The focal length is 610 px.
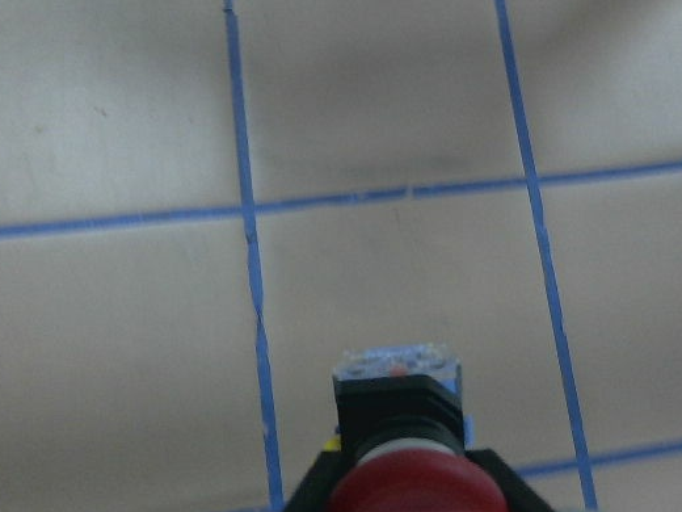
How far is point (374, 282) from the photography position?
1.606ft

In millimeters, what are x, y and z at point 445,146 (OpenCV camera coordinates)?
(88, -93, 516)

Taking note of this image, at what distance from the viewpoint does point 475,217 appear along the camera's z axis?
505 millimetres

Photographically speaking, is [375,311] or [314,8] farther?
[314,8]

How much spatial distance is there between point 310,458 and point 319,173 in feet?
0.739

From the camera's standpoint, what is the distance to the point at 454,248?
0.499 m

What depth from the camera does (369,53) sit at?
529 mm

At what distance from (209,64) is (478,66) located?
231 millimetres

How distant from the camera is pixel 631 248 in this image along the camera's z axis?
507 mm

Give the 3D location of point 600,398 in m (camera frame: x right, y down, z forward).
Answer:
(0.208, 0.114, 0.481)

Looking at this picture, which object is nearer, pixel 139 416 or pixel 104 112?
pixel 139 416

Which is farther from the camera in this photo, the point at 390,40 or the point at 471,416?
the point at 390,40

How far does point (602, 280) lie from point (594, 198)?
0.070 m

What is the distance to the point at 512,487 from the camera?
0.127 m

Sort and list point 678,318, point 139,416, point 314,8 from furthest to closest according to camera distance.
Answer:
point 314,8 > point 678,318 > point 139,416

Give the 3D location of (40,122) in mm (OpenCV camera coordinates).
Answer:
(-243, -108, 502)

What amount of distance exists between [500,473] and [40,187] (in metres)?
0.461

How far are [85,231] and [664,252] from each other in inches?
18.69

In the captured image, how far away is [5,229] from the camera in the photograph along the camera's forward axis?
0.483m

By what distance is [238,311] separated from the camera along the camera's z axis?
18.88 inches

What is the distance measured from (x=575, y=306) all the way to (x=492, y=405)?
0.107 metres

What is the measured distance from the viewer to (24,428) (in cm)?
45.5

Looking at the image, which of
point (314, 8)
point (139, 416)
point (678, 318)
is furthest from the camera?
point (314, 8)
